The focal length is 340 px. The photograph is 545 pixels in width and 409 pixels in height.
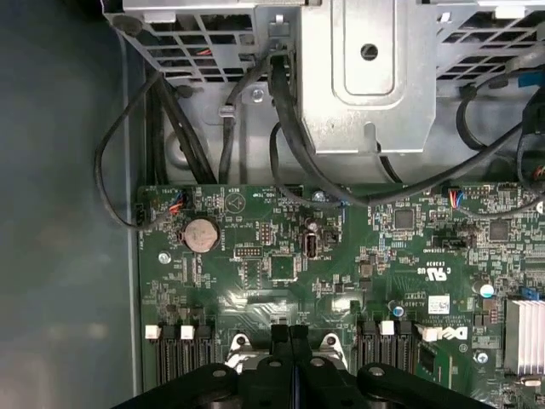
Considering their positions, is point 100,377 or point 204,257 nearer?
point 100,377

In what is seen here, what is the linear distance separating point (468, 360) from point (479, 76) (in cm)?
17.2

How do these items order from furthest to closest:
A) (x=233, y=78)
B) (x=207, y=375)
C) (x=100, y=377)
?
(x=233, y=78) → (x=100, y=377) → (x=207, y=375)

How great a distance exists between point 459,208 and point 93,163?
193mm

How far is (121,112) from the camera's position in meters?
0.19

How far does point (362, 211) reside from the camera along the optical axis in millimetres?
204

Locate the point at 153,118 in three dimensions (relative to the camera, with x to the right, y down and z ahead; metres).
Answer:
(-0.075, -0.058, 0.216)

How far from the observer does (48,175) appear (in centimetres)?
12.9

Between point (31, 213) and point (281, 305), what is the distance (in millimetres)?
140

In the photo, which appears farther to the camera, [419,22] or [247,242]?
[247,242]

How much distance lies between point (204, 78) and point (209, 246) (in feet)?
0.33

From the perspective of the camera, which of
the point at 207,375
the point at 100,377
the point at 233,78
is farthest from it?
the point at 233,78

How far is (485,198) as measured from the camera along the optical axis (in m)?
0.20

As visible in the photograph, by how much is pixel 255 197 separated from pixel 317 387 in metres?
0.12

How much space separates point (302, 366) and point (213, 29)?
0.13 m

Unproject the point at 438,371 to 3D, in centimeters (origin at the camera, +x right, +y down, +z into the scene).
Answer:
(9.1, 8.8, 18.1)

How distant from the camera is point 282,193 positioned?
0.20m

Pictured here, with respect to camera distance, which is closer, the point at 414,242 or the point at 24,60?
the point at 24,60

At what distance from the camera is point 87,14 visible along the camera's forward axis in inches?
6.12

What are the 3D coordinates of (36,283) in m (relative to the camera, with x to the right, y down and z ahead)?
(-0.085, 0.027, 0.121)

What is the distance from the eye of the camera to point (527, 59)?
16.9 cm

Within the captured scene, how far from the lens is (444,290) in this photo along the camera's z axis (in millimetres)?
206

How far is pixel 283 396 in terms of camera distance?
8.9 cm
